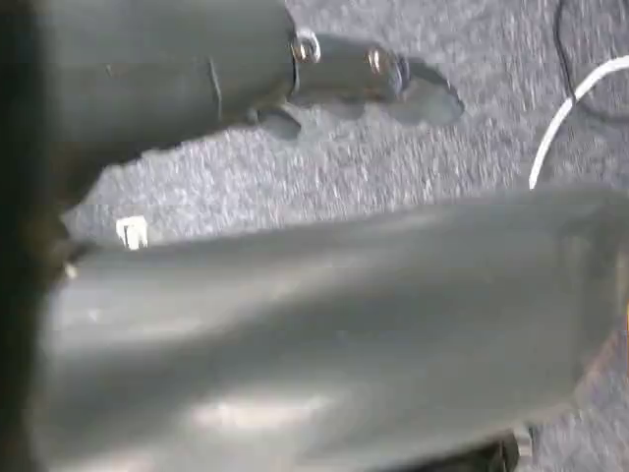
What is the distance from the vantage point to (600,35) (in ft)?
0.691

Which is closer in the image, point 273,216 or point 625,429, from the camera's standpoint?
point 625,429

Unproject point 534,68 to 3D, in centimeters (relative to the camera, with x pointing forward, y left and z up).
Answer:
(22.2, -12.1, 9.3)

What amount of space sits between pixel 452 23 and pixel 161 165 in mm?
229

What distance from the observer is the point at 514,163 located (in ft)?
0.738

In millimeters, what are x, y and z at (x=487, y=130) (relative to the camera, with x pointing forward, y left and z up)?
(231, -98, 60)

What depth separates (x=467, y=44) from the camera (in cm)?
23.6

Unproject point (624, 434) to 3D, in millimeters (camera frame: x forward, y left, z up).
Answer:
(197, -156, -100)

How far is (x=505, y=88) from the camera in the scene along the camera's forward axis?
0.747 feet

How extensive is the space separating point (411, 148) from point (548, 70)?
0.279 ft

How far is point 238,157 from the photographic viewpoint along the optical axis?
11.98 inches

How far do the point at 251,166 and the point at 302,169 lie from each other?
40 millimetres

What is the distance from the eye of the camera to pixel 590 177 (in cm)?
21.1

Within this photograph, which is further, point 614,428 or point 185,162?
point 185,162

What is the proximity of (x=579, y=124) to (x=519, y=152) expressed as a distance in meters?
0.033

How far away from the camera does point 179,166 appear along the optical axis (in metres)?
0.326

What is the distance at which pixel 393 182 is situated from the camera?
25.5 centimetres

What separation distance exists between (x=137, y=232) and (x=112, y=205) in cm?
3.5

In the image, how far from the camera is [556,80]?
0.218 meters

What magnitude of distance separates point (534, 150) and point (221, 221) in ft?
0.691
